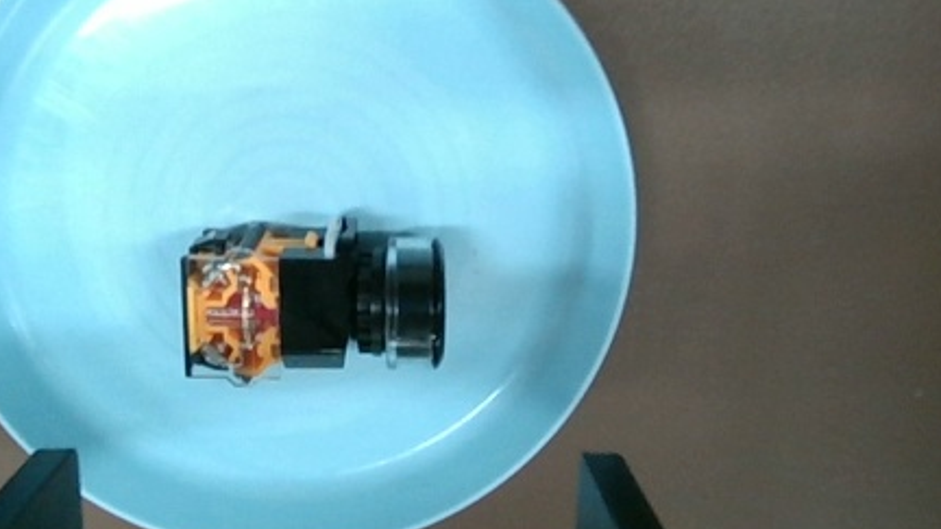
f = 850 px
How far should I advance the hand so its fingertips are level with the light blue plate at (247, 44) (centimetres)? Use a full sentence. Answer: The forward distance from the fingertips along the gripper's axis to the light blue plate at (247, 44) is 6.9 centimetres.
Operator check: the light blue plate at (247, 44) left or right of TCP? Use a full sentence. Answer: To reach the light blue plate at (247, 44), the hand has to go left.
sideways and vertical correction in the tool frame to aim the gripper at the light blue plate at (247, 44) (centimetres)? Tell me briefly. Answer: Go 2.6 centimetres left and 9.2 centimetres up.
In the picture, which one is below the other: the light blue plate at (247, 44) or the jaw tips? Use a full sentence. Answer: In the picture, the jaw tips are below the light blue plate at (247, 44).
